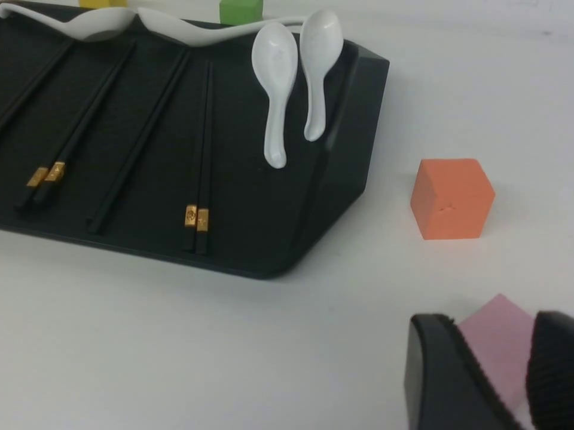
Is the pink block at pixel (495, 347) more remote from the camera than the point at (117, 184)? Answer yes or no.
no
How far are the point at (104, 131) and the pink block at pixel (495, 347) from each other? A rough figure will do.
~31 cm
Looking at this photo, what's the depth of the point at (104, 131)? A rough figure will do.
About 41 cm.
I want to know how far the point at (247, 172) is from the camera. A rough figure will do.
38 cm, roughly.
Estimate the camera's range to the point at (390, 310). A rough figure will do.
Looks like 29 cm.
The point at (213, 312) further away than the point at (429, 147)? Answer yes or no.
no
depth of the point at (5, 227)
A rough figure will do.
The camera is 32 cm from the point at (5, 227).
